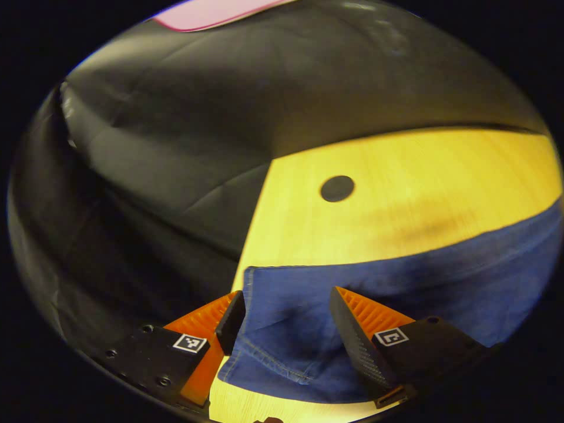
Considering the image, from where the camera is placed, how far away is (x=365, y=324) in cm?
7.6

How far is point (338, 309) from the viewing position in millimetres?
112

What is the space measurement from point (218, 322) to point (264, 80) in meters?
0.391

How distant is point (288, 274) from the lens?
0.238 m

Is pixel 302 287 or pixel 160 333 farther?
pixel 302 287

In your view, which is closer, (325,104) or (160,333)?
(160,333)

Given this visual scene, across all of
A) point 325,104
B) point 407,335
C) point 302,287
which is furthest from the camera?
point 325,104

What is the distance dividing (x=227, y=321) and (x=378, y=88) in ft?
1.346

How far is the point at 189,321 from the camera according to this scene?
8.0cm

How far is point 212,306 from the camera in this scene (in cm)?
10.4

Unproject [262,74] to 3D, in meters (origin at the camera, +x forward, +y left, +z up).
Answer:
(0.259, 0.036, 0.287)

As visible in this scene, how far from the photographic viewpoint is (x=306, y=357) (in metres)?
0.145

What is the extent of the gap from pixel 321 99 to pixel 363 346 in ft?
1.263

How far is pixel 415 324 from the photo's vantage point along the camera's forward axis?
0.059 m

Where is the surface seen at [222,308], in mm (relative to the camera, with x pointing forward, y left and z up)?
(103, 39, -71)

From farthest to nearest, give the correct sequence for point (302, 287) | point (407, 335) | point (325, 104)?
1. point (325, 104)
2. point (302, 287)
3. point (407, 335)

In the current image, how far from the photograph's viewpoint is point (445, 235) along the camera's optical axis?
0.165 meters

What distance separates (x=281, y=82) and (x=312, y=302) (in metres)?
0.401

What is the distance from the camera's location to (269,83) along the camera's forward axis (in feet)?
0.895

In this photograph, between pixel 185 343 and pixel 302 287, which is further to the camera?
pixel 302 287

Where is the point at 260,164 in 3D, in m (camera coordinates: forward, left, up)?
(0.443, 0.052, 0.131)

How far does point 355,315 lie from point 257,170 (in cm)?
42.5

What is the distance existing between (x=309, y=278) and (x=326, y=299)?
1.52 inches
